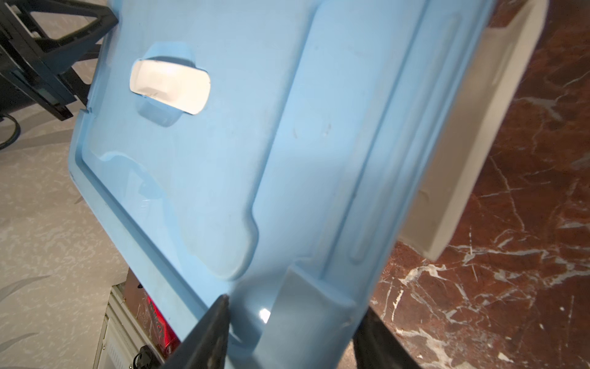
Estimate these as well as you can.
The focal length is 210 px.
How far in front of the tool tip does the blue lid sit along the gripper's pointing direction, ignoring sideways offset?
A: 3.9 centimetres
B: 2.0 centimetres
B
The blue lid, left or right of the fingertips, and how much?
left 1.5 centimetres
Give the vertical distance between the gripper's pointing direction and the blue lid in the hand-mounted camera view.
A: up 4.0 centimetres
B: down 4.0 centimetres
A
